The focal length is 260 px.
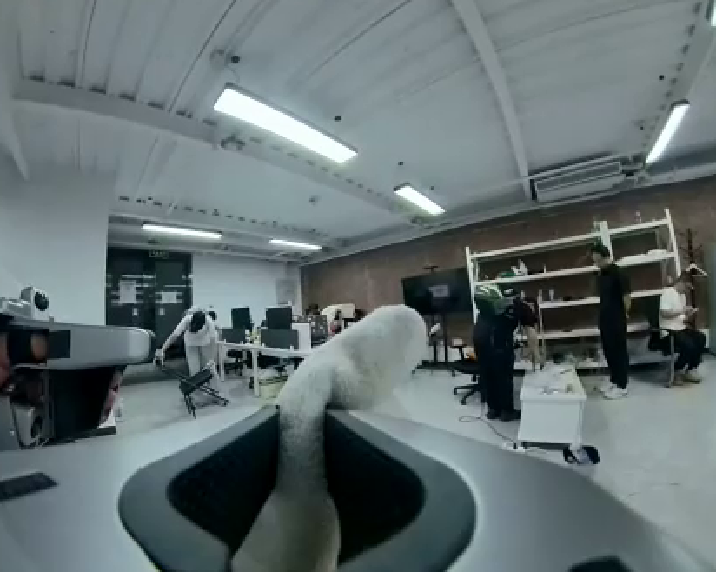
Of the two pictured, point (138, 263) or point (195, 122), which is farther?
point (138, 263)

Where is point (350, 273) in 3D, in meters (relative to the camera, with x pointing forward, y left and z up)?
(6.040, 0.174, 0.279)

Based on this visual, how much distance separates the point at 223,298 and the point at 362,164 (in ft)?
12.156

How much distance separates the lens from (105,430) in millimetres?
1704

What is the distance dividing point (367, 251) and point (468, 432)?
169.06 inches

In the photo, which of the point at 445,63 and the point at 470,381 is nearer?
the point at 445,63

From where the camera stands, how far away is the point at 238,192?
320.7 cm

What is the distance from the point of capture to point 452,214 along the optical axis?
473.8 centimetres

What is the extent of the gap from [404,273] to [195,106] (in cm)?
452.9

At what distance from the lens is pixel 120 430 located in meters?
1.881

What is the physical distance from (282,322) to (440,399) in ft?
7.305

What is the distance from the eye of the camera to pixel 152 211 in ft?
9.738

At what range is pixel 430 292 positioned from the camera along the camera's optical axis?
15.139ft

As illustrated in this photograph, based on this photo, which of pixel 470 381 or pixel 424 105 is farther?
pixel 470 381

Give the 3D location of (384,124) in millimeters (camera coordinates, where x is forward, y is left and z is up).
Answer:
(2289, -300, 1528)

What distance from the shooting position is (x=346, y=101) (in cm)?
192.9

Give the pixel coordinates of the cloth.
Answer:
(315, 480)

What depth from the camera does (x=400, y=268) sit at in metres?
5.407
